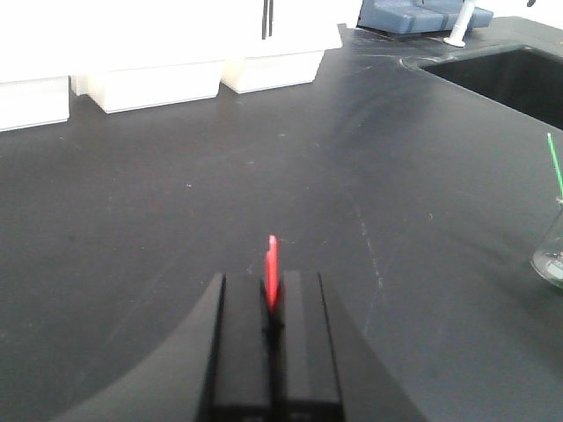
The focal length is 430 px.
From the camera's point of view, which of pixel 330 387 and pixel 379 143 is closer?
pixel 330 387

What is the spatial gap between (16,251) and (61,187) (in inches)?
2.68

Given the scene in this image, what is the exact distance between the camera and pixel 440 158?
462 mm

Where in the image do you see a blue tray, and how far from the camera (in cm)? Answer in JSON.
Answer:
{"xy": [414, 17], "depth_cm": 88.1}

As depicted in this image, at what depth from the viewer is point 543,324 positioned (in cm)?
28.6

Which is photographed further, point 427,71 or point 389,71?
point 427,71

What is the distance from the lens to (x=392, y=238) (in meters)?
0.335

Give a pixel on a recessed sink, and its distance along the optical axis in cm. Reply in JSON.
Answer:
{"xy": [510, 74], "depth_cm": 105.5}

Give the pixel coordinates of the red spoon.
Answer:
(272, 262)

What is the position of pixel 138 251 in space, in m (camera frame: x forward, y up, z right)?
(0.280, -0.039, -0.086)

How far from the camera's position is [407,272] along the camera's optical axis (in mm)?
306

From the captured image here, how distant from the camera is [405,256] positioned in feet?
1.051

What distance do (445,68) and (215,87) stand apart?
52.9cm

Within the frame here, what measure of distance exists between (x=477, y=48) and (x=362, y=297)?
837 millimetres

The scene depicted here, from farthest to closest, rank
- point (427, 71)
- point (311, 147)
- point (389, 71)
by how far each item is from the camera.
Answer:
point (427, 71) > point (389, 71) > point (311, 147)

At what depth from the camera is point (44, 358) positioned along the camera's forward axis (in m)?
0.212

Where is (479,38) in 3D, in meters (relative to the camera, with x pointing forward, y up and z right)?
(1.025, 0.361, 0.489)

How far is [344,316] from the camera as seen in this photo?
9.4cm

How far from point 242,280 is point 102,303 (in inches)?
6.51

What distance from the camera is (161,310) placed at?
0.246 metres
